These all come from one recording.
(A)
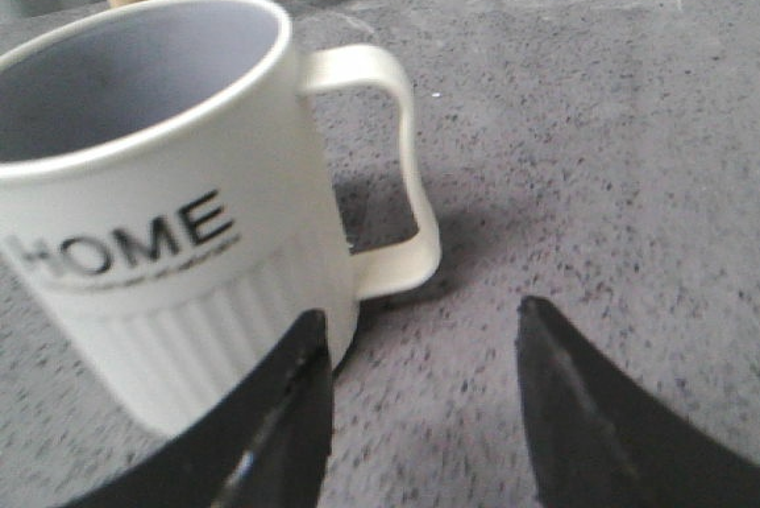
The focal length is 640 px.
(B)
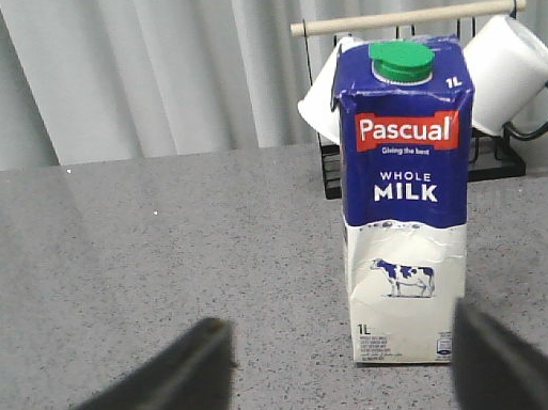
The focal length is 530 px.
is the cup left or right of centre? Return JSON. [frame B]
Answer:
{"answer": "right"}
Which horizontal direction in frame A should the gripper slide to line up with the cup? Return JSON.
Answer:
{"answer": "left"}
